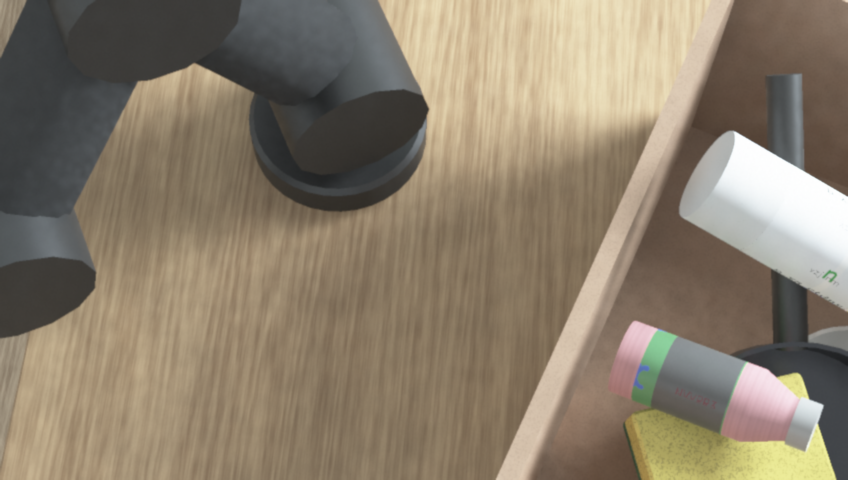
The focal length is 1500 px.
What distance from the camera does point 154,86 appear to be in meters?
1.19

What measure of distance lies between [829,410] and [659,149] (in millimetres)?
239

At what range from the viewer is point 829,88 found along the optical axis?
1053mm

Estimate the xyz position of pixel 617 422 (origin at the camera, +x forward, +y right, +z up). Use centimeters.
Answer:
(107.3, 13.8, -13.0)

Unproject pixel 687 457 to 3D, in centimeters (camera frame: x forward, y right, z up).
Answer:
(90.7, 15.9, -13.1)

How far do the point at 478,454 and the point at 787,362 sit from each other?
22.4 centimetres

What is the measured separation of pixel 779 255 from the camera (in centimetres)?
89.7

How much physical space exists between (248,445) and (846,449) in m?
0.41

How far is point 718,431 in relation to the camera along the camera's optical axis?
89.1 centimetres

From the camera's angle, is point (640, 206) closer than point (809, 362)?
Yes

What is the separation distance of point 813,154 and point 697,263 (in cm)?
12.1

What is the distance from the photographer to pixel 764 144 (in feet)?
3.77

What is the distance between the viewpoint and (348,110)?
1026 millimetres

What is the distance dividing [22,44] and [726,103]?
524mm

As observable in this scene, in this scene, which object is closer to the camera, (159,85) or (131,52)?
(131,52)

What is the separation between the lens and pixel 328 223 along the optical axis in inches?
44.93

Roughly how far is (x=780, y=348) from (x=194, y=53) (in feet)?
1.33

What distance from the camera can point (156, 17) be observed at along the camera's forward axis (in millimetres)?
846

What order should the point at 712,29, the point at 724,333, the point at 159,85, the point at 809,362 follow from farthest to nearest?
the point at 159,85 → the point at 724,333 → the point at 809,362 → the point at 712,29

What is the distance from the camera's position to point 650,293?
1.11 meters

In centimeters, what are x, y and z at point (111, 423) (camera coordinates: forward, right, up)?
(107.5, -22.4, -13.1)

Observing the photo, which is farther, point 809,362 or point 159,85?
point 159,85

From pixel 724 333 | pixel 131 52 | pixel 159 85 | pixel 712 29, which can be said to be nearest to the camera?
pixel 131 52
